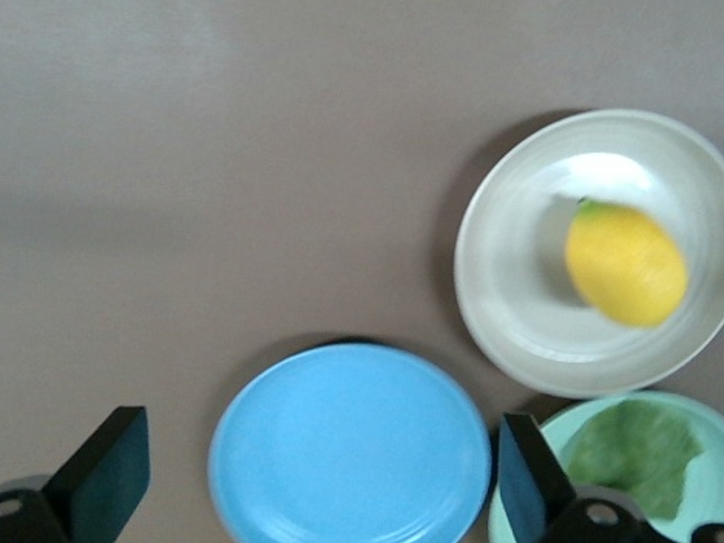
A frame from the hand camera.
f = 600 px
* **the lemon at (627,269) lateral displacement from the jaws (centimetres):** 17 right
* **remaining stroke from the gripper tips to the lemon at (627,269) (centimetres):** 20
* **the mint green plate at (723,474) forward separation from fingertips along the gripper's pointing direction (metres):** 0.27
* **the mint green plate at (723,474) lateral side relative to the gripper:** right
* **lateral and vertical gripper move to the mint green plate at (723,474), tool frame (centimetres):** 28 right, then 16 down
